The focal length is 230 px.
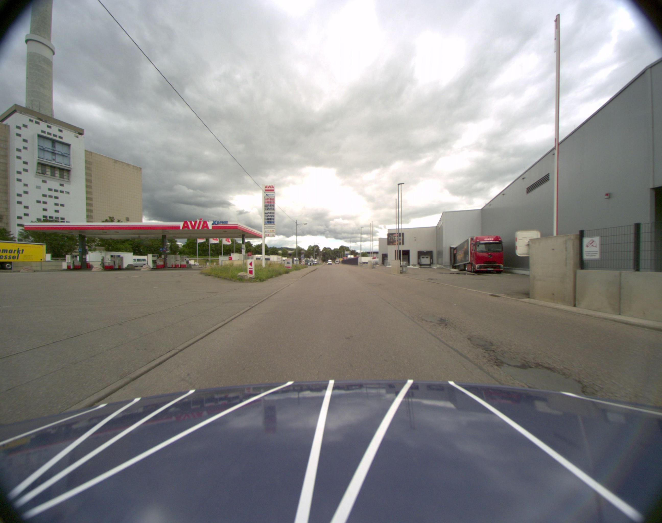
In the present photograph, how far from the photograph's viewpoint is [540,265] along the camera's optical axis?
7.65m

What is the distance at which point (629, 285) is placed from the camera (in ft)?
17.6

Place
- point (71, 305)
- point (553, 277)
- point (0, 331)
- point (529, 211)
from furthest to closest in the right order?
point (529, 211) > point (71, 305) > point (553, 277) > point (0, 331)

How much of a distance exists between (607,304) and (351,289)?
340 inches

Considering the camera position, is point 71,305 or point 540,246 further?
point 71,305

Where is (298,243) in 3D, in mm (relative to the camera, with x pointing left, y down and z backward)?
(5711, -3444, -38873)

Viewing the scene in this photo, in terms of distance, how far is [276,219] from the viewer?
26.7 metres

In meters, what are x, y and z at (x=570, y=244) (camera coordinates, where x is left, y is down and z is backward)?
(-6.83, -0.56, -6.67)

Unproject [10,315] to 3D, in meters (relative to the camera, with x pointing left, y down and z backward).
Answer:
(9.88, 1.58, -7.14)

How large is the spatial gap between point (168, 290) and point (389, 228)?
5368 centimetres

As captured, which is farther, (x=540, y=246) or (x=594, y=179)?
(x=594, y=179)

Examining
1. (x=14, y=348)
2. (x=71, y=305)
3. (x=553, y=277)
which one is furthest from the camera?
(x=71, y=305)

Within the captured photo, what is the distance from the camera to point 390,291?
36.9ft

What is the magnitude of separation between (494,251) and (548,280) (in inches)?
704

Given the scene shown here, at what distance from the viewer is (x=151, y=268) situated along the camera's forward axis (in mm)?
27752

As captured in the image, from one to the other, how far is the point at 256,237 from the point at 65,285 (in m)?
23.1

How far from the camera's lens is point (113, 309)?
7774mm

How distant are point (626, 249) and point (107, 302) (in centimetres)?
2315

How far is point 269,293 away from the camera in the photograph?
464 inches

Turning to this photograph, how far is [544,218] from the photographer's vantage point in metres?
18.5

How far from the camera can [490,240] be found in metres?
22.9

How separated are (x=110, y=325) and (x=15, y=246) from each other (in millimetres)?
47703

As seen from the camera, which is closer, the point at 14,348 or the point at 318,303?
the point at 14,348
